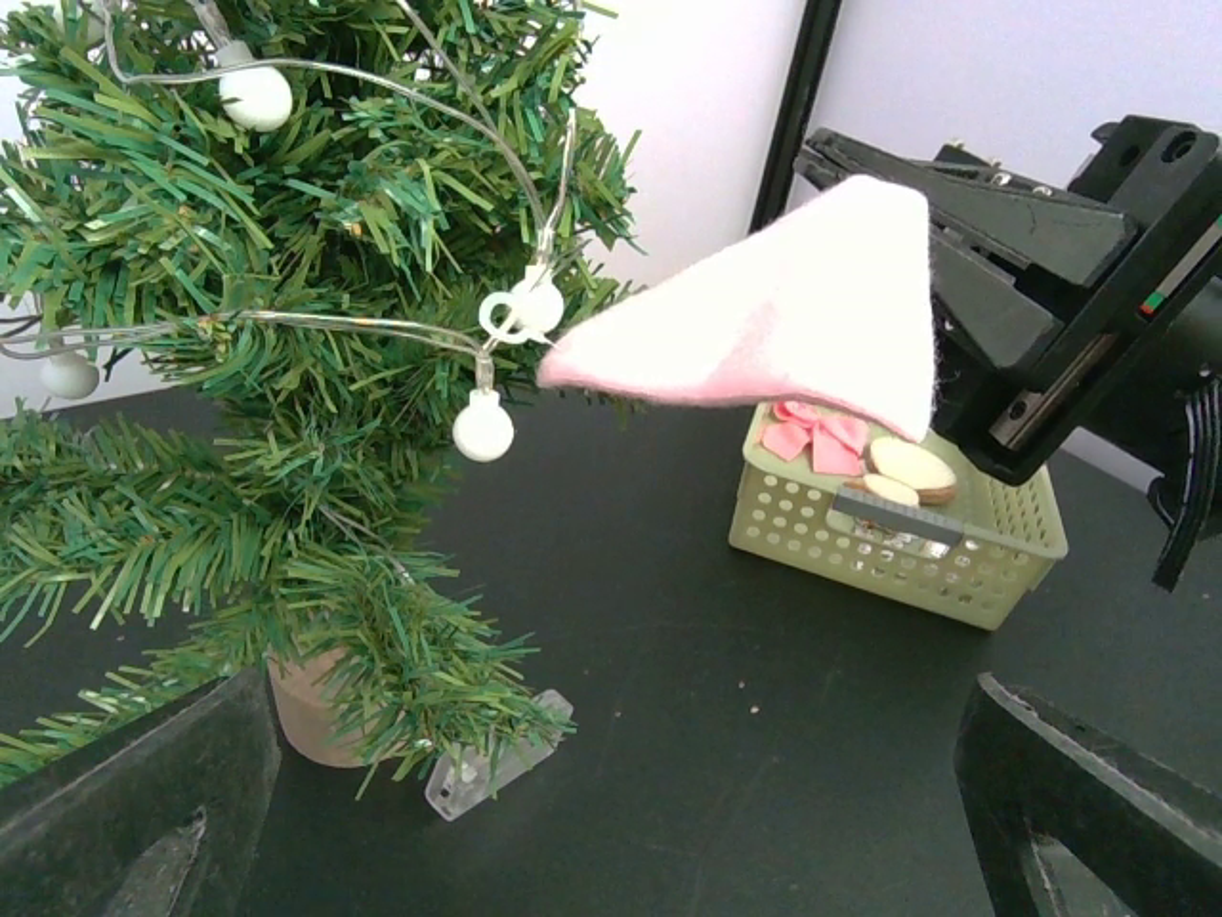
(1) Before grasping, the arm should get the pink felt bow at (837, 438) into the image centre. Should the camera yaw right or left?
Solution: Right.
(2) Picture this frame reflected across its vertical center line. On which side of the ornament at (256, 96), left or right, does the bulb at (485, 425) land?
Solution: Left.
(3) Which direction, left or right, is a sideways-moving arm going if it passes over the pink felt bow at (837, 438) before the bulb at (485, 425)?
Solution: Left.
